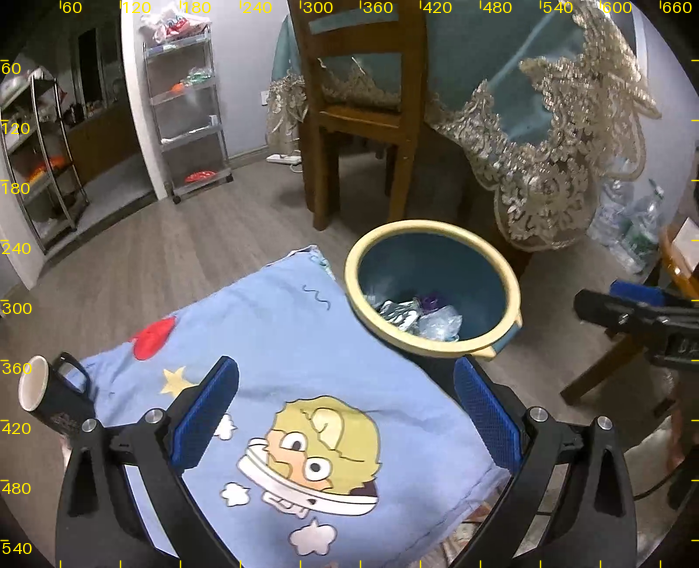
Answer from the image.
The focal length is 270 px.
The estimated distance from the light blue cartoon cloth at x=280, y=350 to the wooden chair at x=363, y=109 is fifty-seven centimetres.
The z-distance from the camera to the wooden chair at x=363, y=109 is fifty-five centimetres.
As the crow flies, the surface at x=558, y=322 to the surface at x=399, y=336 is sixty-four centimetres.
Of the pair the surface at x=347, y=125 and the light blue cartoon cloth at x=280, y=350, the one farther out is the surface at x=347, y=125.
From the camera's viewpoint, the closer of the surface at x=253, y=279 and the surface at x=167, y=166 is the surface at x=253, y=279.
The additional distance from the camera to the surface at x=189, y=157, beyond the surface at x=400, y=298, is fifty-eight centimetres.
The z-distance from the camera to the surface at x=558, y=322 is sixty centimetres.
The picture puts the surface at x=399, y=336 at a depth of twenty-nine centimetres.
